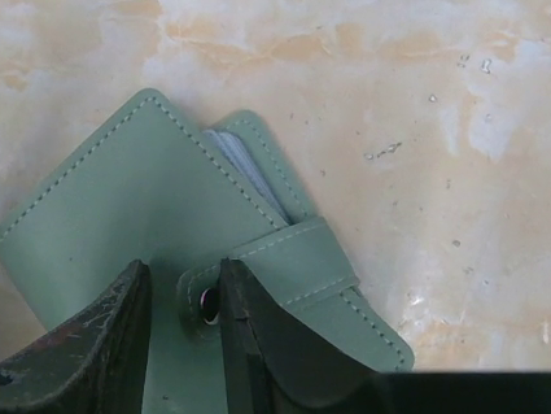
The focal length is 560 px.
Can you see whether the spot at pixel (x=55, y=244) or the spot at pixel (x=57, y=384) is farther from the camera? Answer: the spot at pixel (x=55, y=244)
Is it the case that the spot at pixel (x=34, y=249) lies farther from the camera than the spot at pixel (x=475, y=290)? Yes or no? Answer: no
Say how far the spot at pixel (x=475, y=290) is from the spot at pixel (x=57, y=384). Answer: about 135 mm
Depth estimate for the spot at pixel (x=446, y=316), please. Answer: about 173 mm
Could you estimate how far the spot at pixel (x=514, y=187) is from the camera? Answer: about 176 mm
